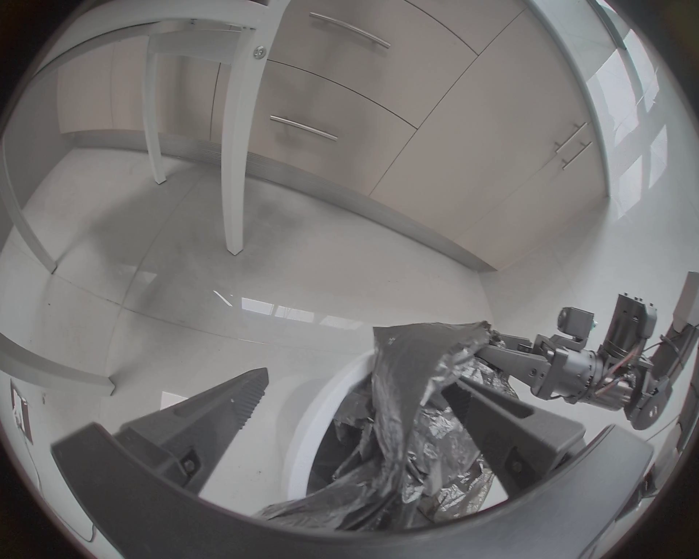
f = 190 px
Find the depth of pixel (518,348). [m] Approximately 0.195 m.
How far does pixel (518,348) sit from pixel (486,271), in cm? Approximately 86.3 cm.
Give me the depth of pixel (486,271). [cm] Approximately 87.9 cm.
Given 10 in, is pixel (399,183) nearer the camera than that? No.
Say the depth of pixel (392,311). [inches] Approximately 19.8 in.
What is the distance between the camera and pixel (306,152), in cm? Approximately 39.9 cm.
